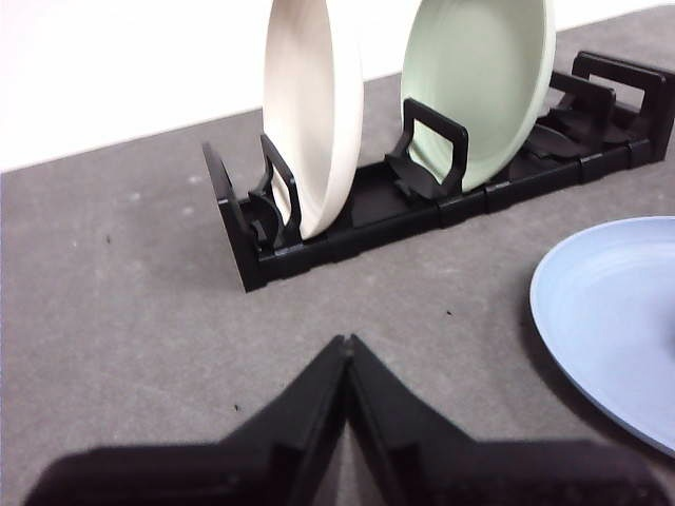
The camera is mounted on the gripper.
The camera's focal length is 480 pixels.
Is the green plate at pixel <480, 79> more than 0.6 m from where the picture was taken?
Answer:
No.
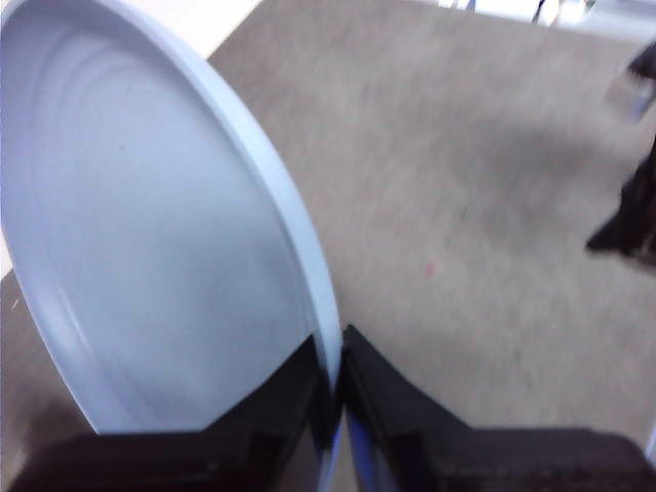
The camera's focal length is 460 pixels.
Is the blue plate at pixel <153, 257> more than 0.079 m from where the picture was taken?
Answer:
Yes.
